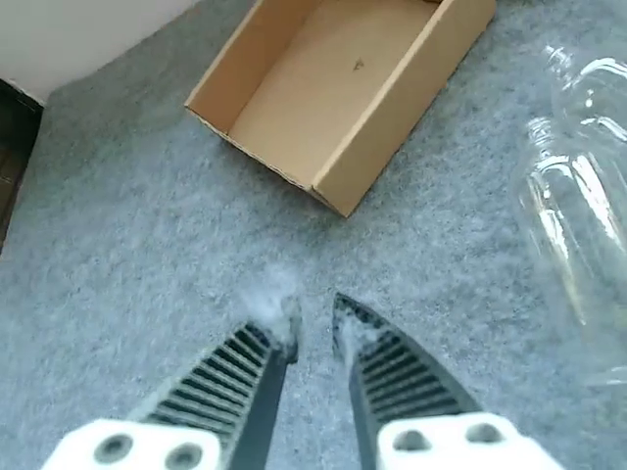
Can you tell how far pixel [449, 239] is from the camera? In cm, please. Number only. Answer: 22.1
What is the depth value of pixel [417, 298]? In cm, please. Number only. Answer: 22.0
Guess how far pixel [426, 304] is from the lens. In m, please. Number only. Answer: 0.217
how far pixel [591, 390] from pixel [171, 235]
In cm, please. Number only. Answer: 27.5
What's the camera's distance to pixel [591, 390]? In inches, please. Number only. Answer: 6.8
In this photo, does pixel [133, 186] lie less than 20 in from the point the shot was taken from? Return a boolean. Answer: True
